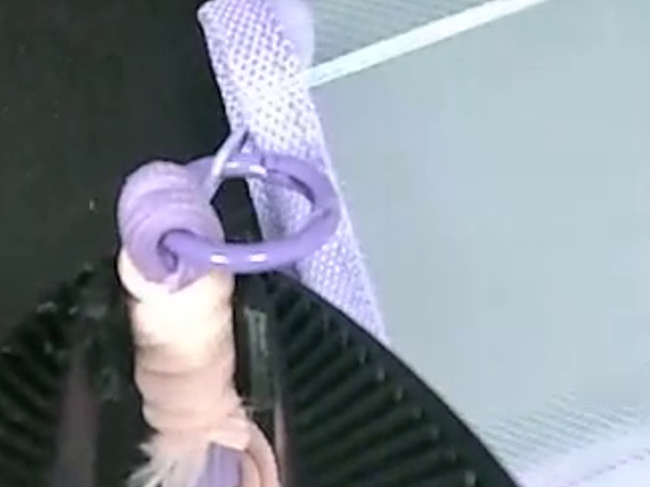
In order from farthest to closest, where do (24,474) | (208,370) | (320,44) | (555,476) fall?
1. (555,476)
2. (320,44)
3. (208,370)
4. (24,474)

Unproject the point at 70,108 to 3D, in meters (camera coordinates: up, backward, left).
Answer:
(0.026, -0.170, 0.049)

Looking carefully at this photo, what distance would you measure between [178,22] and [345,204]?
51mm

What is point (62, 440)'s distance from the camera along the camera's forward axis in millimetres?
98

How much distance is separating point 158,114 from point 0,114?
0.030m

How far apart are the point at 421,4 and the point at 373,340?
0.266 feet

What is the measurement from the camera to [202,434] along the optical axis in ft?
0.413

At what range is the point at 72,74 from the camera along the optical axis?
166 millimetres

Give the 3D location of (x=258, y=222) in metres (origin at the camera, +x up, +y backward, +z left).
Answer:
(0.004, -0.186, 0.014)

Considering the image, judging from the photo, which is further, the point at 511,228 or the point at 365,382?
the point at 511,228

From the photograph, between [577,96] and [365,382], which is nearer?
[365,382]

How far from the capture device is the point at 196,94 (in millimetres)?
172

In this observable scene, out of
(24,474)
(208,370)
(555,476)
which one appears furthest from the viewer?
(555,476)

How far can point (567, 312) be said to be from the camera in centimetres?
21.0

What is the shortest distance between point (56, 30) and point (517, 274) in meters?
0.110

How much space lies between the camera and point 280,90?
0.511ft

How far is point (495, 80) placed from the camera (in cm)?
18.1

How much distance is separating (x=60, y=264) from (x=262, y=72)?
2.52 inches

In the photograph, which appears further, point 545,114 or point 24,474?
point 545,114

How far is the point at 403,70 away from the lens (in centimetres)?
17.7

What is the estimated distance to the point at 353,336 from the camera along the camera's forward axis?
0.380 feet

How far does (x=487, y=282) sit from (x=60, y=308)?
0.111m

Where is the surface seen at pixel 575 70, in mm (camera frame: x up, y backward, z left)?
(34, -183, -50)
